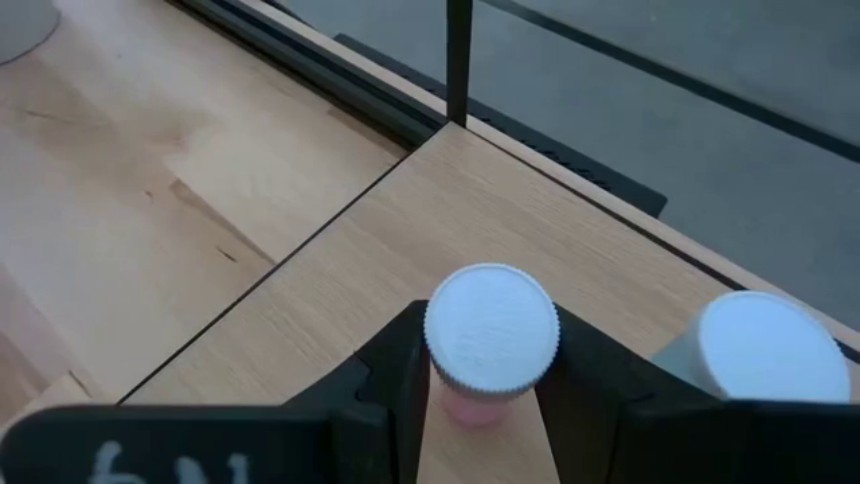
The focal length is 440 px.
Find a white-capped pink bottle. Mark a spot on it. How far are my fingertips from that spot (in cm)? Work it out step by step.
Where the fingertips would meet: at (477, 318), depth ≈ 10.9 cm
White-capped pink bottle: at (491, 334), depth ≈ 8.3 cm
Ahead = object depth − fingertip depth = 8.3 − 10.9 = -2.6 cm
Right of the fingertips ≈ 0.0 cm
Down from the fingertips ≈ -0.1 cm
Straight-line distance = √(ahead² + right² + down²) = √((-2.6)² + 0.0² + (-0.1)²) = 2.6 cm
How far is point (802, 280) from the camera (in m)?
1.110
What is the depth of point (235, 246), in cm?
21.9
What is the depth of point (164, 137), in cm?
26.0
